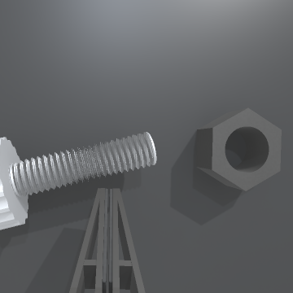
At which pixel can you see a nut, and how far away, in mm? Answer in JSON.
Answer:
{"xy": [256, 149], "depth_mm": 111}

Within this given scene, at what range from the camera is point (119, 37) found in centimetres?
10.5

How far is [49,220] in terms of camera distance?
99mm

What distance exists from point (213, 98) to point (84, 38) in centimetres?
5.6

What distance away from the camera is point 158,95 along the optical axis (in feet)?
0.356

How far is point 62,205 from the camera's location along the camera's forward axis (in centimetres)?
10.0

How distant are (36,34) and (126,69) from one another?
0.119 ft

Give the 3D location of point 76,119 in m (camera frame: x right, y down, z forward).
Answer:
(-0.027, -0.011, 0.101)

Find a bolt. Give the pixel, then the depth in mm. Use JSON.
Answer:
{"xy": [16, 180], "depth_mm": 79}

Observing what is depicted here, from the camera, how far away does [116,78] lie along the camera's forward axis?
0.105 metres

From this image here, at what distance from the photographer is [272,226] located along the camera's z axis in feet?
0.395

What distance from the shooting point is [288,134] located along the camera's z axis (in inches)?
4.79

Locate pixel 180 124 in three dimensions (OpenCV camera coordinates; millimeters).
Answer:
(13, -9, 111)

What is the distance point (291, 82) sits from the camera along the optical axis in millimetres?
122
